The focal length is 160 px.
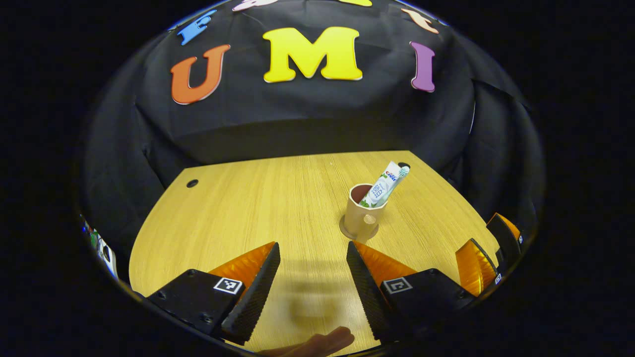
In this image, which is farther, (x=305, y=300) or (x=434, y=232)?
(x=434, y=232)

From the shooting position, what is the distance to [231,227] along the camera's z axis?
0.314m

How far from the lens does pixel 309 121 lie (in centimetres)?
47.6

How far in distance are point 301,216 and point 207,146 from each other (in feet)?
1.499

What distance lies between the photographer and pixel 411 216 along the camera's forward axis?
32.4 cm

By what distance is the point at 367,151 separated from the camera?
0.579 metres

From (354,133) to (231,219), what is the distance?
48.6 cm

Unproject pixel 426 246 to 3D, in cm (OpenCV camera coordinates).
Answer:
(23.6, 15.4, 25.1)

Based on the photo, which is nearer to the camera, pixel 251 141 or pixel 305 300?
pixel 305 300

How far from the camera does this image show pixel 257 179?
1.536 feet

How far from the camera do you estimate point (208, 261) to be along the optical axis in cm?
23.5

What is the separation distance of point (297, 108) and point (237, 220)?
0.400 metres

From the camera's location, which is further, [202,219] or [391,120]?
[391,120]

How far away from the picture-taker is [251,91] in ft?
1.262

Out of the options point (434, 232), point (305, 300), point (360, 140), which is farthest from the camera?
point (360, 140)

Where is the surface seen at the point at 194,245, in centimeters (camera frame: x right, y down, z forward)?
(-28.0, 16.5, 26.1)

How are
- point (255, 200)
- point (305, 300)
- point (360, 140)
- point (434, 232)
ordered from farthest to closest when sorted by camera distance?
point (360, 140) → point (255, 200) → point (434, 232) → point (305, 300)

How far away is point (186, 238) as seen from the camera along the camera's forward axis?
0.895 ft

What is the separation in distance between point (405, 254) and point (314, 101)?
513 mm

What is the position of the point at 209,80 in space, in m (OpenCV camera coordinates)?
(-0.346, -0.379, 0.319)

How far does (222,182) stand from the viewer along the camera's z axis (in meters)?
0.461

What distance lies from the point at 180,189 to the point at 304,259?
1.737 feet

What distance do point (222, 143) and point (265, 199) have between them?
30.2 centimetres
